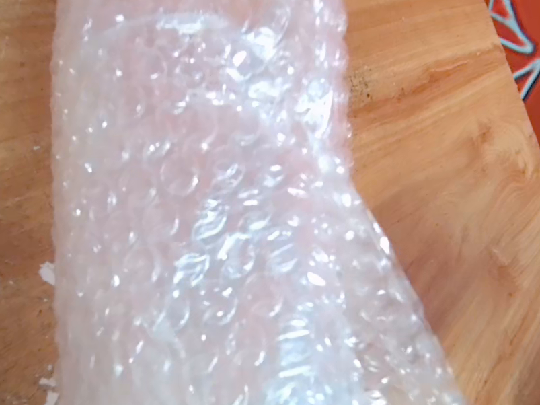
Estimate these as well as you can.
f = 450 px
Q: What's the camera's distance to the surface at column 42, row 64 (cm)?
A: 16.0 centimetres
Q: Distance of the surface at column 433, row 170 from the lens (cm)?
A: 33.3 centimetres
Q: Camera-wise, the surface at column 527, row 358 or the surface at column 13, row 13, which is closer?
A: The surface at column 13, row 13
